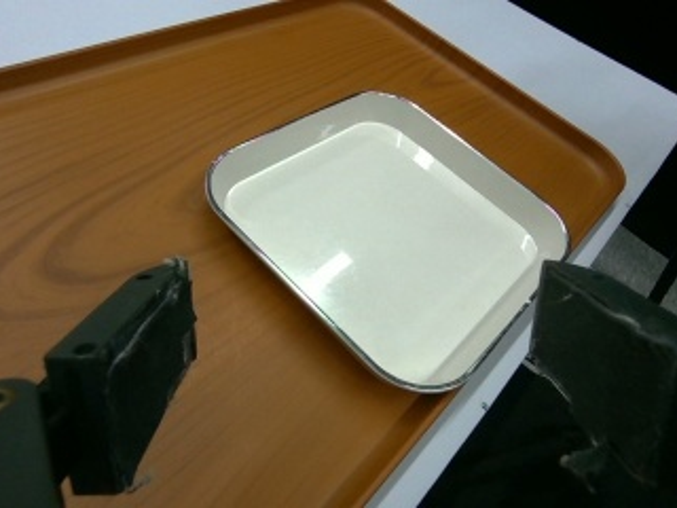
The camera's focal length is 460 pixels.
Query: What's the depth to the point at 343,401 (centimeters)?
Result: roughly 18.6 cm
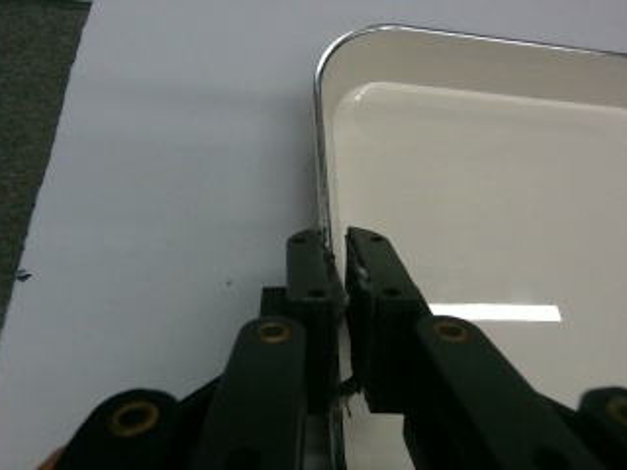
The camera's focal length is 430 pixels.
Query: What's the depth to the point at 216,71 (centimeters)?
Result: roughly 16.6 cm
